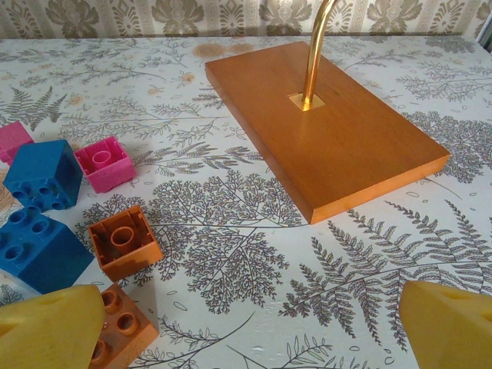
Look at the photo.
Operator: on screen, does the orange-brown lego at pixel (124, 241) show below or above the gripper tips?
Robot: Above.
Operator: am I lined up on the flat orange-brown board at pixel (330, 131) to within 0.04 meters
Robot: Nope.
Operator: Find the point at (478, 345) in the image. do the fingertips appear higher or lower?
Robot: Higher.
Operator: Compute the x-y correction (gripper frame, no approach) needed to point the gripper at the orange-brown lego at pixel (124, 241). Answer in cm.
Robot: 7.5 centimeters left and 3.5 centimeters down.
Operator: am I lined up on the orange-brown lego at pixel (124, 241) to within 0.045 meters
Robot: Nope.
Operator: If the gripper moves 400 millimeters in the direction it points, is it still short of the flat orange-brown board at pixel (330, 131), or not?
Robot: Nope.
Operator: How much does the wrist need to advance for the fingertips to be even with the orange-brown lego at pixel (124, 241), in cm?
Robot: Approximately 8.0 centimeters.
